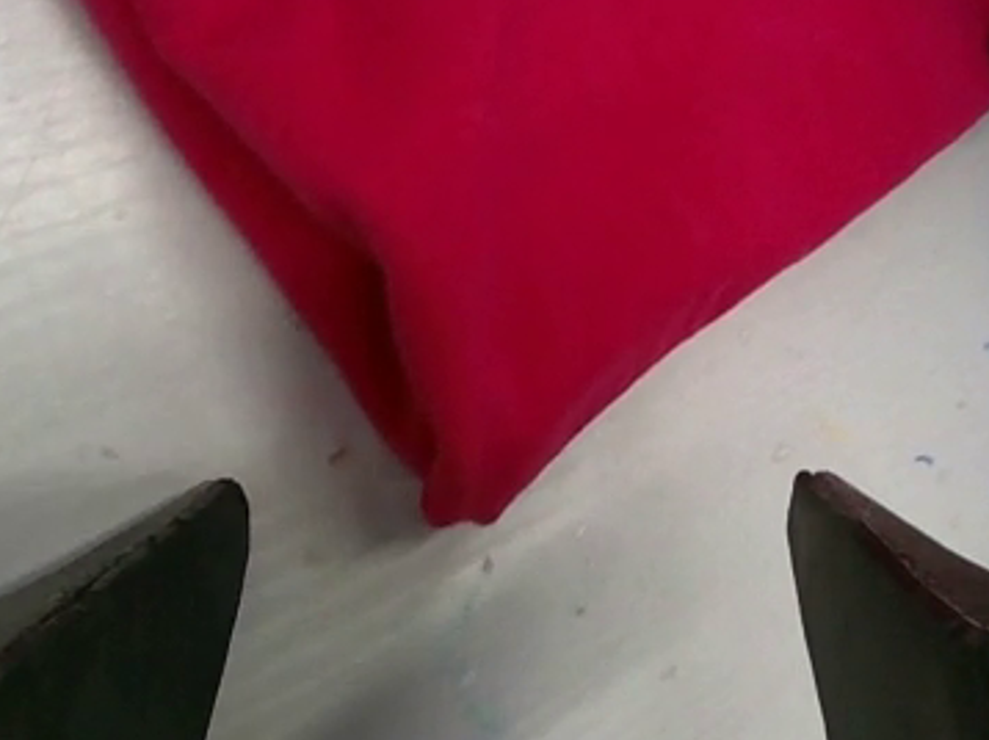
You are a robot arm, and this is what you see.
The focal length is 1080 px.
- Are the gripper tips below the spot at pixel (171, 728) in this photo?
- No.
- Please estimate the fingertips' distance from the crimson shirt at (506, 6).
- That's about 8.4 cm.
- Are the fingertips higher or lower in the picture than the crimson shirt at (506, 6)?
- The fingertips are lower in the picture.
